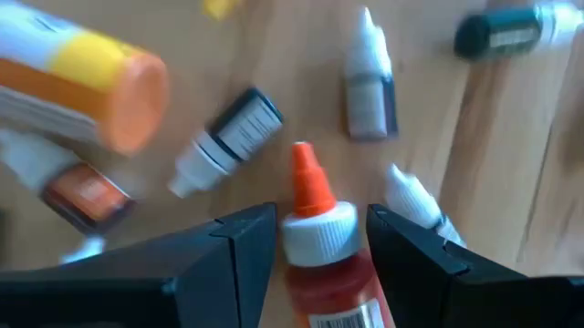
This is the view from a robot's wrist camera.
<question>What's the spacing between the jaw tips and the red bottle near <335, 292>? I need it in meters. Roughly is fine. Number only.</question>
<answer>0.03</answer>
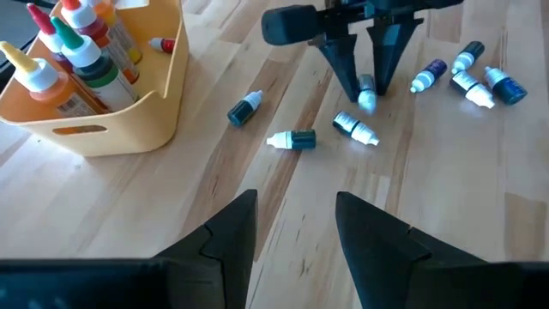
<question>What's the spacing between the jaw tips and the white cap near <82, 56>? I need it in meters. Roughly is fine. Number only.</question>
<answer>0.26</answer>
